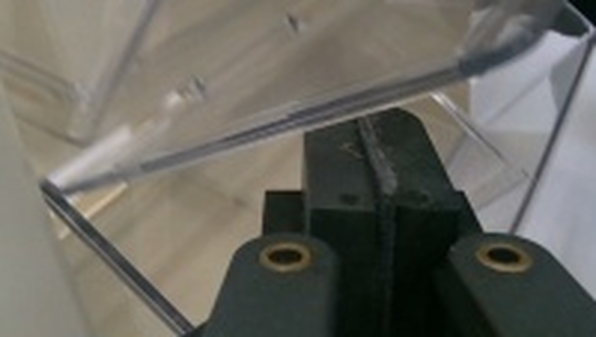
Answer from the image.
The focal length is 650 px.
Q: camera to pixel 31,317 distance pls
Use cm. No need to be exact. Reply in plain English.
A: Pixel 31,317 appears at a camera distance of 15cm.
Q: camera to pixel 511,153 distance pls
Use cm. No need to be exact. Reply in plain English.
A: Pixel 511,153 appears at a camera distance of 36cm.
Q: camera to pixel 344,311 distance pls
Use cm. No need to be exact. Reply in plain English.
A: Pixel 344,311 appears at a camera distance of 8cm.
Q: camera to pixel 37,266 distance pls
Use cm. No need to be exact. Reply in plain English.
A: Pixel 37,266 appears at a camera distance of 14cm.
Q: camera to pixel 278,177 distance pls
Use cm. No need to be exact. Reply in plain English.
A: Pixel 278,177 appears at a camera distance of 32cm.
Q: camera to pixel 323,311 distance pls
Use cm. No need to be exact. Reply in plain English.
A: Pixel 323,311 appears at a camera distance of 7cm.
